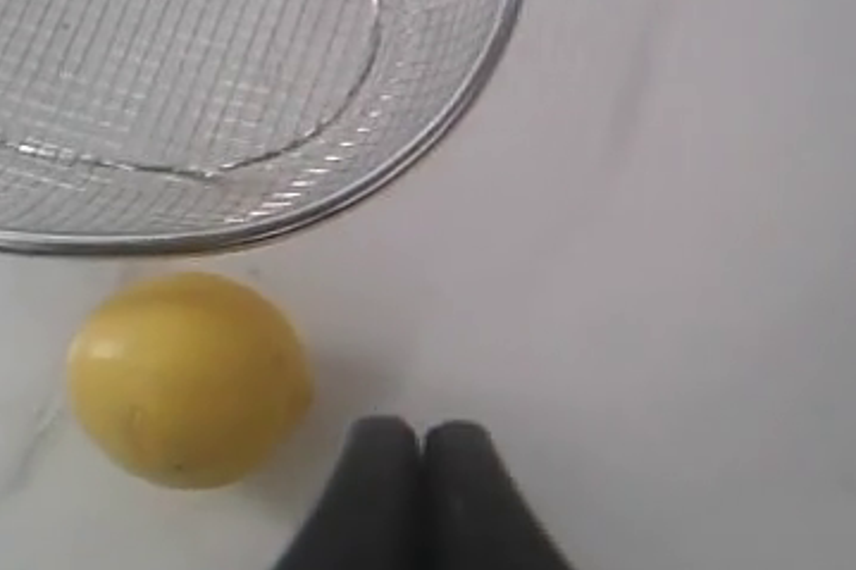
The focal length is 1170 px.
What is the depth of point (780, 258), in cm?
35.8
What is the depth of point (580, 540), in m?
0.335
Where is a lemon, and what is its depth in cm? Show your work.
Position in the image: (189, 385)
Endpoints: (109, 455), (266, 298)
Apparent size = sqrt((266 - 109)**2 + (455 - 298)**2) = 222 px
Real size ~ 5.8 cm
Distance from the camera = focal length * real size / apparent size = 1170 * 5.8 / 222 = 30.6 cm
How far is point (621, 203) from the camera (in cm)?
36.6
